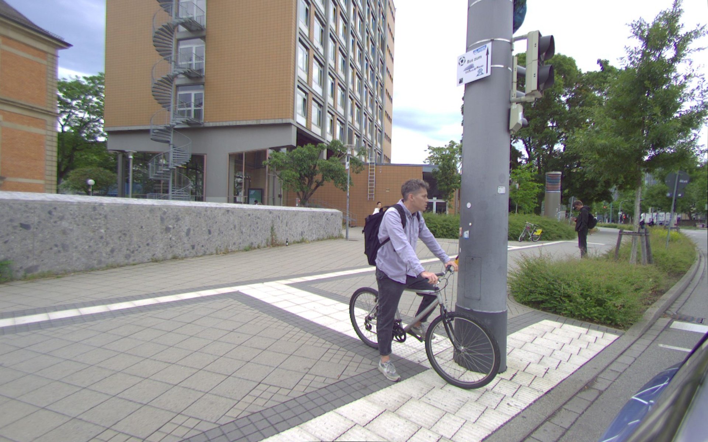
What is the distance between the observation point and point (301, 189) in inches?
1024

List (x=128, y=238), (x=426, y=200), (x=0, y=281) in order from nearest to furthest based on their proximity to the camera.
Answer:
(x=426, y=200), (x=0, y=281), (x=128, y=238)

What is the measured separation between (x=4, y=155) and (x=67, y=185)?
42.5 ft

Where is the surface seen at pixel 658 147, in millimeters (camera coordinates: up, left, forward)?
(1627, -7514, 8894)

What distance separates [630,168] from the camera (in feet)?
31.0

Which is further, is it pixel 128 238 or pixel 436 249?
pixel 128 238

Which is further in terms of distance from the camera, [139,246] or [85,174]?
[85,174]

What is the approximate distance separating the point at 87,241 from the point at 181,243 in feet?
7.11

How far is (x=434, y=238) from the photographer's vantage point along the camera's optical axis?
3481mm

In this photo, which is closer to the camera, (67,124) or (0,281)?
(0,281)

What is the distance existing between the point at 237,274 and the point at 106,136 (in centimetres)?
3256

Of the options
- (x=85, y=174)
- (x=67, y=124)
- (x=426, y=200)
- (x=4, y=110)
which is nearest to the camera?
(x=426, y=200)

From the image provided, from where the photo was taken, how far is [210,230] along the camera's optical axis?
32.3ft

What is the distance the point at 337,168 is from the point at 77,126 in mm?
41625

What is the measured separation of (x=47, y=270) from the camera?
6430mm

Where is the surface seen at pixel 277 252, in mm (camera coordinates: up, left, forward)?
(-1010, 2106, 10815)

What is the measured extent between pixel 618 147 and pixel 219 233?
409 inches

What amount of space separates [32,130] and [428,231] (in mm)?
26879

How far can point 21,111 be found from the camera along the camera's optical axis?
20.9 metres

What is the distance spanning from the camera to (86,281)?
6.11 metres

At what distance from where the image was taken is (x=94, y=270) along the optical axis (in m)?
7.07

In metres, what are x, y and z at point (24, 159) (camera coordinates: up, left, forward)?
(3.19, 18.71, 21.12)

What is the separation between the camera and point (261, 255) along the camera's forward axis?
10033mm
